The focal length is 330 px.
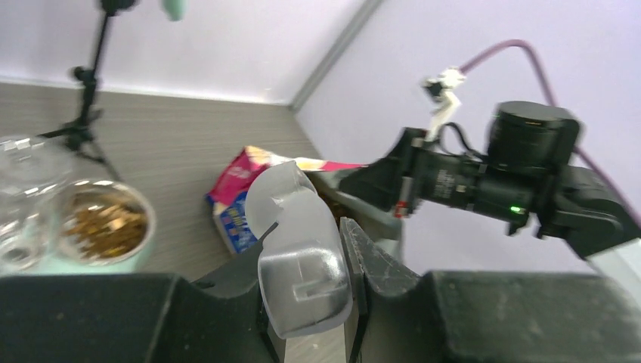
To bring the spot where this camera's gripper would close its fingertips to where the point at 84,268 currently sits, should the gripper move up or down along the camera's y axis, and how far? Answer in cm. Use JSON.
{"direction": "down", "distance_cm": 8.4}

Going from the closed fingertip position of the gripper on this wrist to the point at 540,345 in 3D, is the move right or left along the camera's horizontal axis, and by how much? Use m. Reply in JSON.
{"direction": "right", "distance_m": 0.023}

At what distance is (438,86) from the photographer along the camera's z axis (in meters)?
0.337

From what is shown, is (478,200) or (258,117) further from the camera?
(258,117)

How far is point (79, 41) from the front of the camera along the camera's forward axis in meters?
0.564

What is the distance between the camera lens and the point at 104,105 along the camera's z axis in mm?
607

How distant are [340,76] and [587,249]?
2.542 feet

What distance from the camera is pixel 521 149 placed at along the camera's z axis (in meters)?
0.295

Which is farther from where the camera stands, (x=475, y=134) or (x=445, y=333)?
(x=475, y=134)

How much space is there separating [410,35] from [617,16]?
38.7cm

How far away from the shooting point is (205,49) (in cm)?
71.6

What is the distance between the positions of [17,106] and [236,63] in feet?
1.411

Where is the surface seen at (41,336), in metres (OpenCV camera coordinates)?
(-0.026, 0.014, 0.030)

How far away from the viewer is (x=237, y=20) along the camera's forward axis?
702 millimetres

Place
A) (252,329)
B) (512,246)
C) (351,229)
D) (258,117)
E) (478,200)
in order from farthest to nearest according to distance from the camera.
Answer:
(258,117)
(512,246)
(478,200)
(351,229)
(252,329)

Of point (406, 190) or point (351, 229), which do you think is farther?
point (406, 190)

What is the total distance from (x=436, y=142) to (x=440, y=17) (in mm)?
557

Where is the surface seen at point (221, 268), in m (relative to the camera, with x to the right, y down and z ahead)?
(-0.026, 0.023, 0.085)

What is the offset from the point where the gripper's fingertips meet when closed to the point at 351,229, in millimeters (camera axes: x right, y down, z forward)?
(15, -1, -27)

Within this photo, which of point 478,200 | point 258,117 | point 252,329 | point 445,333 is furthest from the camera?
point 258,117

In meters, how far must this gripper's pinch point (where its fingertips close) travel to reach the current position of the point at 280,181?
0.026

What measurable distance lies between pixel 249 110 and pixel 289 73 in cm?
16.6

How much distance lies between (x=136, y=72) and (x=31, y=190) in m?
0.502

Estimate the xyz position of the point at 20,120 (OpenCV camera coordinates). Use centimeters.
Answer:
(-46.3, -9.4, 49.8)

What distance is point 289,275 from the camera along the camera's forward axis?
8.3 cm

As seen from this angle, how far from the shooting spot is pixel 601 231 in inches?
11.38

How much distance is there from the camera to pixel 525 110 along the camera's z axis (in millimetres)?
294
